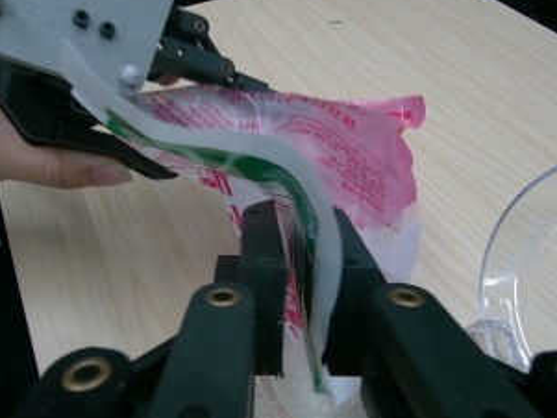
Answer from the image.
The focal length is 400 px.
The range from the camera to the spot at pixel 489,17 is 49.6 centimeters.
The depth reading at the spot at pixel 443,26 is 47.7 centimeters.
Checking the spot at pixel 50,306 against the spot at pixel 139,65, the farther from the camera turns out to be the spot at pixel 50,306.
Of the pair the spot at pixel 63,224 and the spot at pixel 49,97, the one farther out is the spot at pixel 63,224.
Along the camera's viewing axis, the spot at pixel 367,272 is 7.8 centimeters out.
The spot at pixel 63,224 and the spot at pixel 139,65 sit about 20.7 centimeters from each other.
